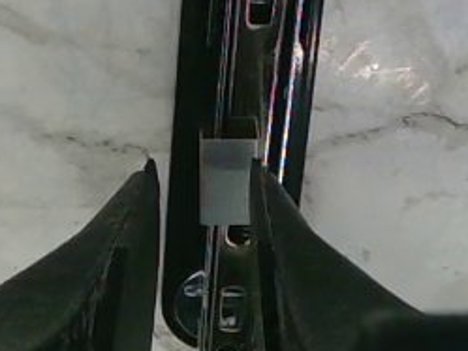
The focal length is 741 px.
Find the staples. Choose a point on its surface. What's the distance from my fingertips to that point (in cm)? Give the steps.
Where the fingertips would meet: at (203, 187), depth: about 14.9 cm
Staples: at (226, 173), depth: about 16.3 cm
Ahead = object depth - fingertip depth = 16.3 - 14.9 = 1.4 cm
Right of the fingertips: about 0.4 cm
Down from the fingertips: about -0.1 cm
Distance = sqrt(ahead^2 + right^2 + down^2) = sqrt(1.4^2 + 0.4^2 + (-0.1)^2) = 1.5 cm
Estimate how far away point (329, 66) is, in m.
0.187
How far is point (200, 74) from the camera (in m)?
0.161
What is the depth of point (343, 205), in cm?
20.5
